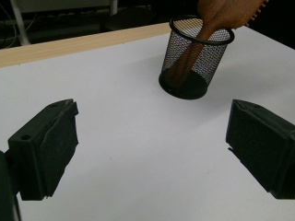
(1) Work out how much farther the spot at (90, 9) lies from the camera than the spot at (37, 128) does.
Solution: 77.3 inches
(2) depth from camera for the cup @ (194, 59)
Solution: 10.6 inches
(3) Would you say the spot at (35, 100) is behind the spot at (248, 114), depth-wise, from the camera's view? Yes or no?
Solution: yes
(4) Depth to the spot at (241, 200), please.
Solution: 8.4 inches
